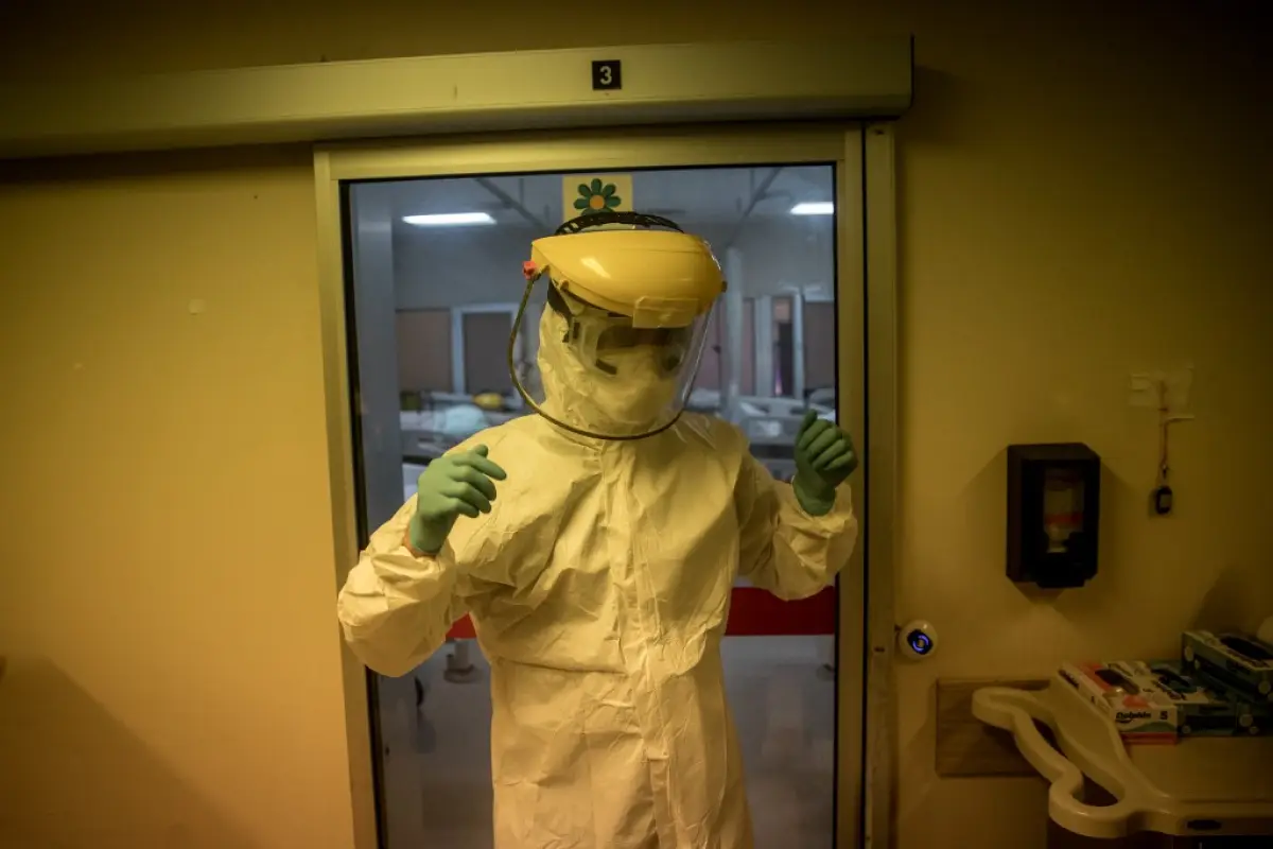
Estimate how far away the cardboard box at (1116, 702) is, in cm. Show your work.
Endpoints: (1058, 671), (1175, 740)
Real span ≈ 22.7 cm
Apparent span = √((1175 - 1058)² + (740 - 671)²) = 136 px
Focal length ≈ 790 px
Distance from the camera = focal length × real span / apparent span = 790 × 22.7 / 136 = 131.9 cm
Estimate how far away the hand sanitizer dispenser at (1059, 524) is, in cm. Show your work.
Endpoints: (1052, 443), (1052, 588)
Real span ≈ 26.4 cm
Apparent span = 588 - 443 = 145 px
Distance from the camera = focal length × real span / apparent span = 790 × 26.4 / 145 = 143.8 cm
